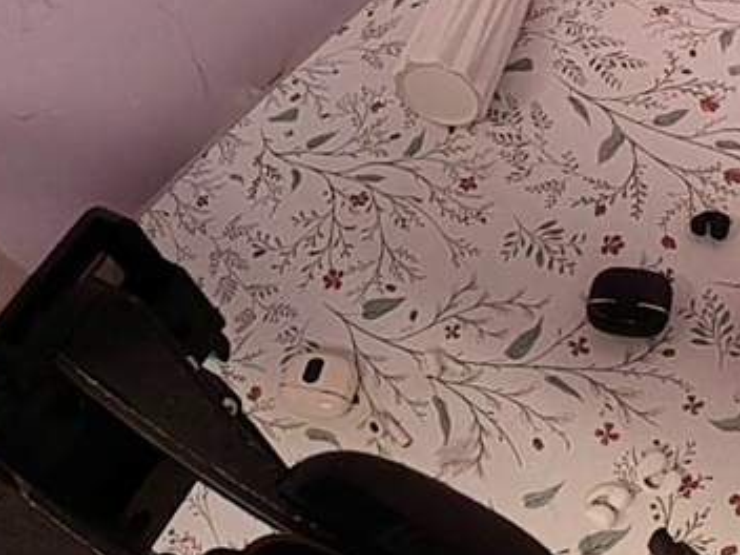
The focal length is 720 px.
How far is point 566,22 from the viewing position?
60.9 cm

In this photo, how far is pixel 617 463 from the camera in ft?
1.288

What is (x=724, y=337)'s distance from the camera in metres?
0.406

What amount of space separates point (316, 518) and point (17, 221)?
0.647 m

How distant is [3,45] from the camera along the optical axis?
1.855 ft

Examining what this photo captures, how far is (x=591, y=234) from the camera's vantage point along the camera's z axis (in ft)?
1.578

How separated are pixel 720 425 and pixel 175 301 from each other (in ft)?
1.093

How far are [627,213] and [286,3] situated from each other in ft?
1.531

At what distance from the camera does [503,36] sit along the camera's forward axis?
0.558m

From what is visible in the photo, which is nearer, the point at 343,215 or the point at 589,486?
the point at 589,486

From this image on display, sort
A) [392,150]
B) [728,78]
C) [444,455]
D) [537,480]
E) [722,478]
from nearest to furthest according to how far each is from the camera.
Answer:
[722,478] → [537,480] → [444,455] → [728,78] → [392,150]

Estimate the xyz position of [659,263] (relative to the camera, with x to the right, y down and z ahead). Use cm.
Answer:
(19.1, -0.7, 44.9)

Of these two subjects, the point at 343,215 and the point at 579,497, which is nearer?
the point at 579,497

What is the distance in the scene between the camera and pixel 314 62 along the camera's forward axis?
0.707 metres

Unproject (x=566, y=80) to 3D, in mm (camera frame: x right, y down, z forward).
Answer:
(164, -164, 569)

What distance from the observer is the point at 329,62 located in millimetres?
698

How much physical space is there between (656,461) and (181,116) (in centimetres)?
57.7

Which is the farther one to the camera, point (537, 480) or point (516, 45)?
point (516, 45)

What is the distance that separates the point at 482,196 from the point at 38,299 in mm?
419

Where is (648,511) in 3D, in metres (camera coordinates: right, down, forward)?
(0.155, 0.135, 0.370)

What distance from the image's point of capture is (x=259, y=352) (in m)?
0.533

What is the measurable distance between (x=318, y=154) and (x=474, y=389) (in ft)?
0.901

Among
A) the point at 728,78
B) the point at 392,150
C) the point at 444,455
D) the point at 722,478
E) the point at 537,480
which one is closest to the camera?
the point at 722,478
